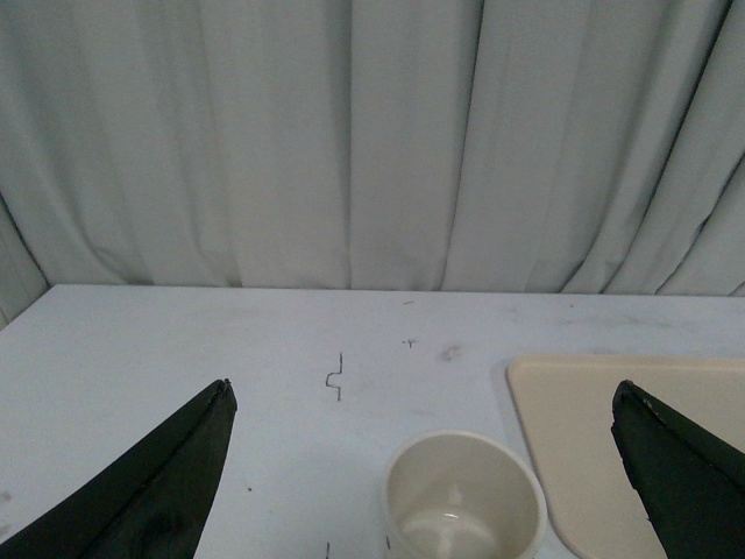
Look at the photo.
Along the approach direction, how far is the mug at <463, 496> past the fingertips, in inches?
5.6

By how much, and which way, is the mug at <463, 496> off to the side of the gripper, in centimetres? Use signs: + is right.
+6.0

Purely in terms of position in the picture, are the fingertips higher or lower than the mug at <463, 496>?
higher

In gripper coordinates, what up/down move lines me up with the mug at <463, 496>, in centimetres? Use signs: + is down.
+23.8

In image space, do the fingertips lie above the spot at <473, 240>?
no

